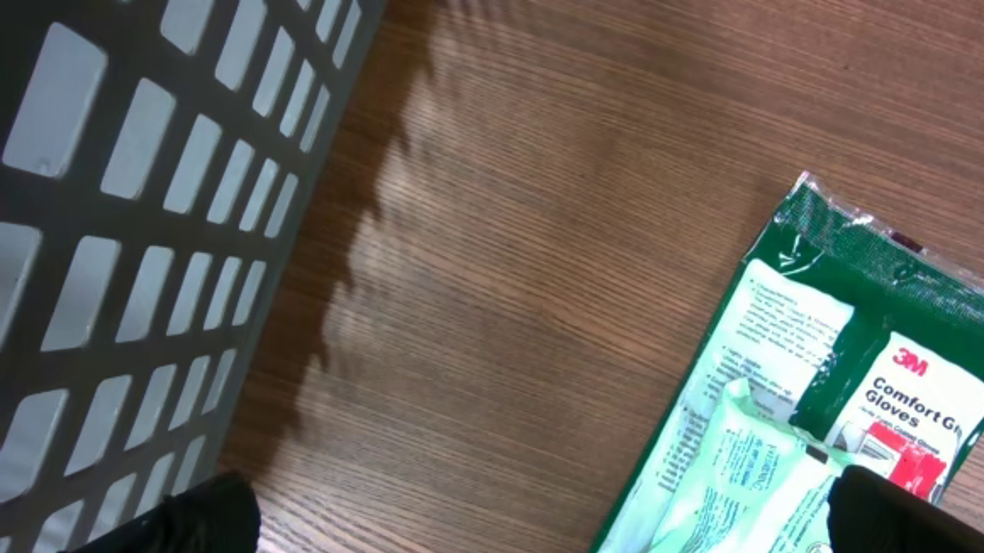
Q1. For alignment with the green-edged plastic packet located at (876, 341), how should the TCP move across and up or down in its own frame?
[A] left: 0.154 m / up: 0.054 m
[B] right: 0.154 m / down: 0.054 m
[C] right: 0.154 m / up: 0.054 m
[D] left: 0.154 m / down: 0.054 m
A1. B

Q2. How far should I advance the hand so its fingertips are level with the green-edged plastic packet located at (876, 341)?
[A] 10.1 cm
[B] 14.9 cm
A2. B

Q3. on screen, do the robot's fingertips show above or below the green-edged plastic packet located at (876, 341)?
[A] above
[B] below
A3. B

